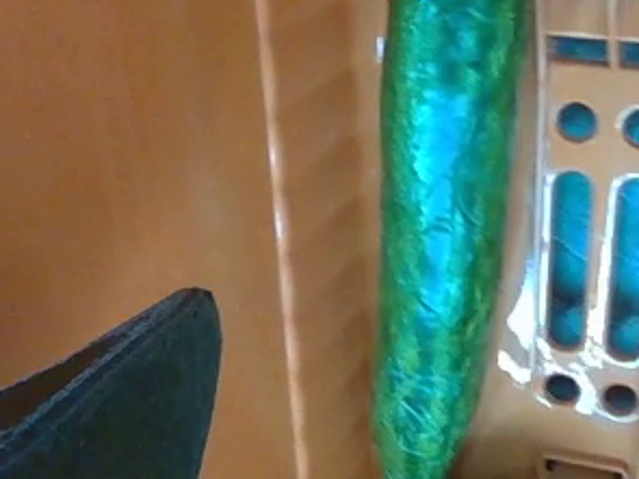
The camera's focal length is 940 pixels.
Does point 100,239 fall at a range of less than 100mm from the camera? Write 1 for yes and 0 for no.
Answer:
0
Say whether point 583,365 sits closer to the lens than point 505,81 does. Write 1 for yes and 0 for no.
Answer:
0
Going by depth from the camera, is point 373,144 the nearer one relative to point 239,185? Write 1 for yes and 0 for no.
Answer:
0
How far away from the viewer does point 395,337 sit? Use a full sentence.
Answer:
The camera is separated from point 395,337 by 223mm.
Would you say point 462,176 lies more than 300mm from where the camera is? Write 1 for yes and 0 for no.
Answer:
0
